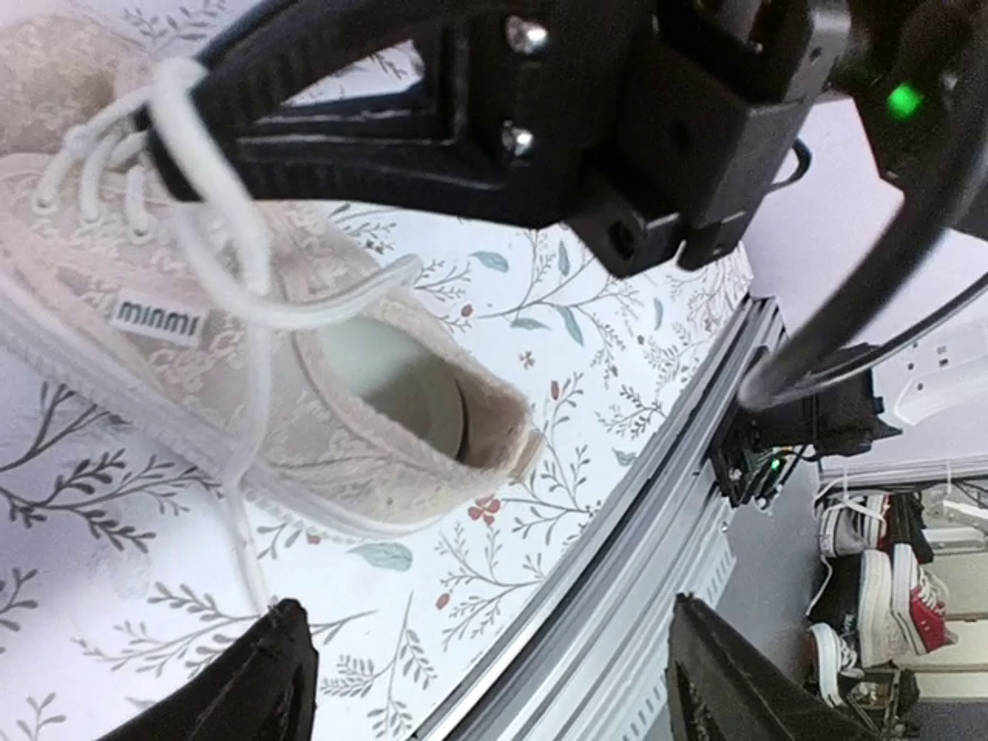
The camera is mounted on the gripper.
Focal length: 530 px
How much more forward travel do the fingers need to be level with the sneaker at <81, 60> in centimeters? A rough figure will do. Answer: about 7 cm
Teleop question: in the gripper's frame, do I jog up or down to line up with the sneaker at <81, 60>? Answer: up
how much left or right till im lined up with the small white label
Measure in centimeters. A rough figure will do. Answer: left 8 cm
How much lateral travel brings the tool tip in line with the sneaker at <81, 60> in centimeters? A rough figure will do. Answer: left 12 cm
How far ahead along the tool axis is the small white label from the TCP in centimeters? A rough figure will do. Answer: about 4 cm
